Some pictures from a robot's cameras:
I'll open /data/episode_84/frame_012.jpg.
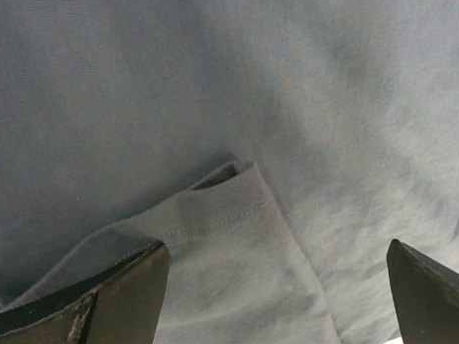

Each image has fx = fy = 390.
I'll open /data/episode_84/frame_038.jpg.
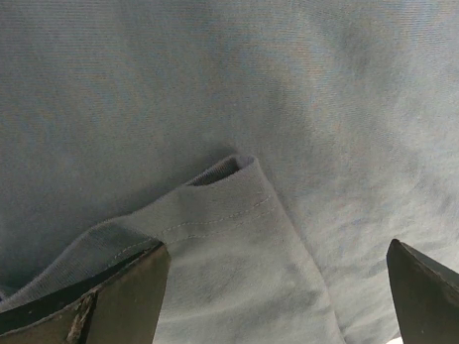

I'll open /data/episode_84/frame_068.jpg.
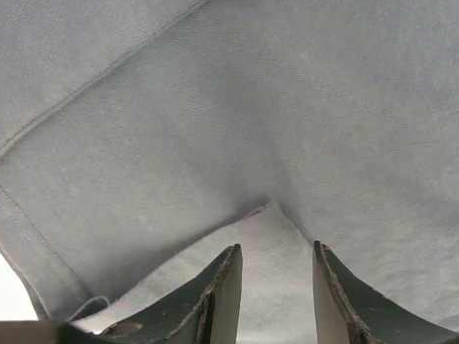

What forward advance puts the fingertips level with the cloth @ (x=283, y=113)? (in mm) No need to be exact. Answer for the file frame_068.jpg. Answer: 39 mm
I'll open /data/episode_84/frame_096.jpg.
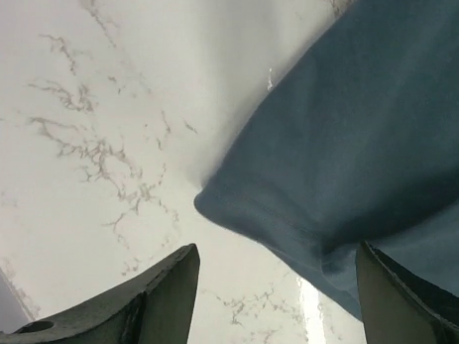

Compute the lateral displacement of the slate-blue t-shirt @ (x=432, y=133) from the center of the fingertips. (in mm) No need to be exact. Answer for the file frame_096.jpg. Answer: 80 mm right
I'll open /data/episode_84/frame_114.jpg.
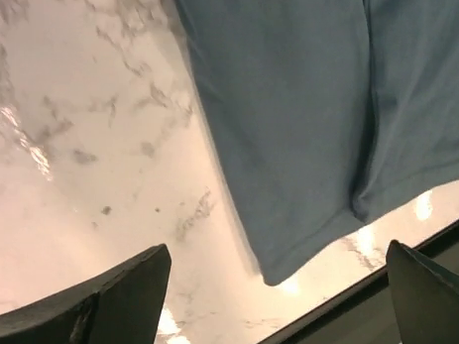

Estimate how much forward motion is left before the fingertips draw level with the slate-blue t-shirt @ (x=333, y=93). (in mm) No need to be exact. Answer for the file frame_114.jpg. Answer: 131 mm
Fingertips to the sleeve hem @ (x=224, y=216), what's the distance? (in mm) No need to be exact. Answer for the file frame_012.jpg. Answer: 24 mm
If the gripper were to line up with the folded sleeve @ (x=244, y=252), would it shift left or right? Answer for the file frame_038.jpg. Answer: Left
